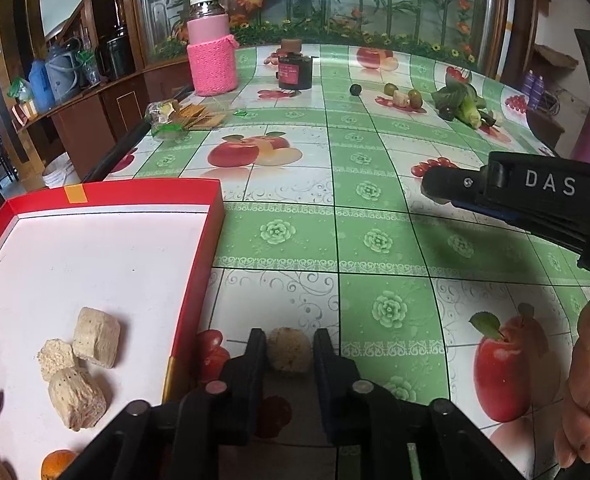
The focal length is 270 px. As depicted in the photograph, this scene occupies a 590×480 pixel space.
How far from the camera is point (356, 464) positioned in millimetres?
83

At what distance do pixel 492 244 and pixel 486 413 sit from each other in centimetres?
13.1

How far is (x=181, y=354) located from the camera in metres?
0.10

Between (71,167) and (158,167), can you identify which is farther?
(71,167)

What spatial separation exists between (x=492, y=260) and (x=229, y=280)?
7.31 inches

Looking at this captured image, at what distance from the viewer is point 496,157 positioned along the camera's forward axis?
0.244 ft

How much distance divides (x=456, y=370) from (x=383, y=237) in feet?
0.32

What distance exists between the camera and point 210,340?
122mm

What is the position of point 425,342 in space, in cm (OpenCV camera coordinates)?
(6.9, 5.2, 12.1)

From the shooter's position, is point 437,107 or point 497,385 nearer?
point 497,385

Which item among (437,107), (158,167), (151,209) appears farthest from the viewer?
(437,107)

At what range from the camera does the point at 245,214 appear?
0.610 feet

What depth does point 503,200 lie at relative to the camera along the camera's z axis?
2.88 inches

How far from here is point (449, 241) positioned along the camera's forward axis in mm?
171

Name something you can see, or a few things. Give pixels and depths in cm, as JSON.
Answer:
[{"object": "pale beige chunk", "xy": [290, 356], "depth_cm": 10.7}, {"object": "fruit-print tablecloth", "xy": [379, 239], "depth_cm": 17.1}, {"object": "red tray", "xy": [197, 263], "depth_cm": 12.5}]

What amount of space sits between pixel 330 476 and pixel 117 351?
121mm

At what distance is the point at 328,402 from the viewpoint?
6.8cm

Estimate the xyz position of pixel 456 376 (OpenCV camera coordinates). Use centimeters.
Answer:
(8.5, 6.8, 10.6)
